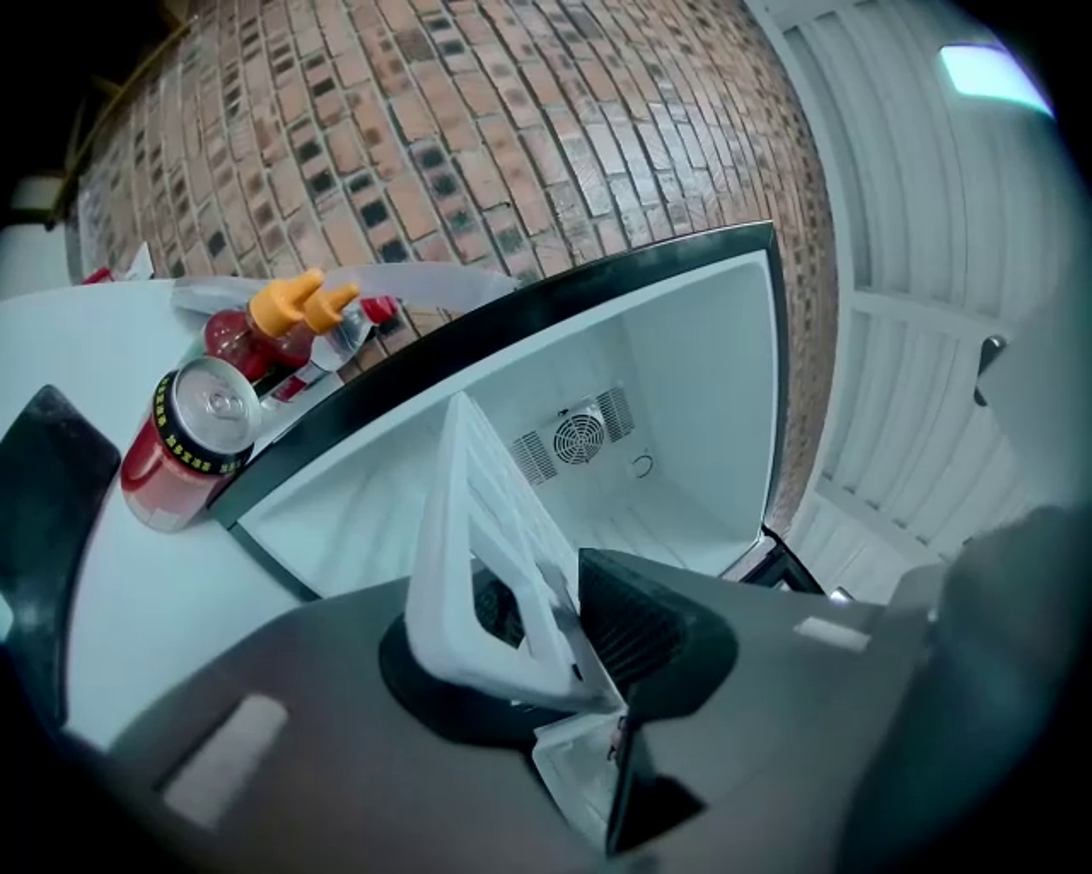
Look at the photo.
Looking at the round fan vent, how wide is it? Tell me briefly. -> Somewhere near 8.3 centimeters.
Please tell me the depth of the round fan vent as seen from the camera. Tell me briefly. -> Close to 37.9 centimeters.
